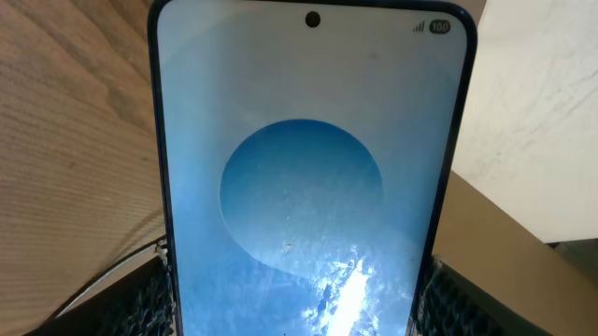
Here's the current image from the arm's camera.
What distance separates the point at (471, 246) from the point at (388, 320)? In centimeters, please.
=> Somewhere around 84.7 centimeters.
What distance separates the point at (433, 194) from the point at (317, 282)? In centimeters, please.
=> Somewhere around 3.9 centimeters.
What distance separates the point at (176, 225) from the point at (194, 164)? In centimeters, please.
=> Somewhere around 1.8 centimeters.
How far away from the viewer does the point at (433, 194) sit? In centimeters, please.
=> Roughly 7.7 centimeters.
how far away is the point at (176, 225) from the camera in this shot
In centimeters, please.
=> 8.0 centimeters or so.
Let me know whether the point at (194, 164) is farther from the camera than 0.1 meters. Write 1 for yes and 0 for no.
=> 0
